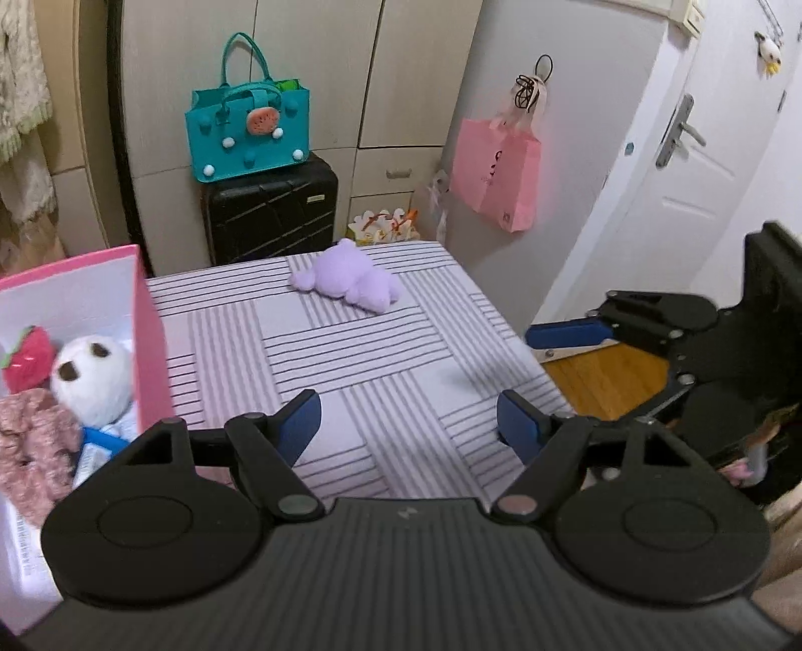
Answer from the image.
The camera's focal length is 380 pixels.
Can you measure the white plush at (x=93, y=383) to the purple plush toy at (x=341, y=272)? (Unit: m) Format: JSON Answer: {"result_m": 0.271}
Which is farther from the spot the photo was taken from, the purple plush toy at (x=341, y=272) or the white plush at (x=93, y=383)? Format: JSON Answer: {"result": "purple plush toy"}
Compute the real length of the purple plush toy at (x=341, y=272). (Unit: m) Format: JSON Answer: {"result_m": 0.101}
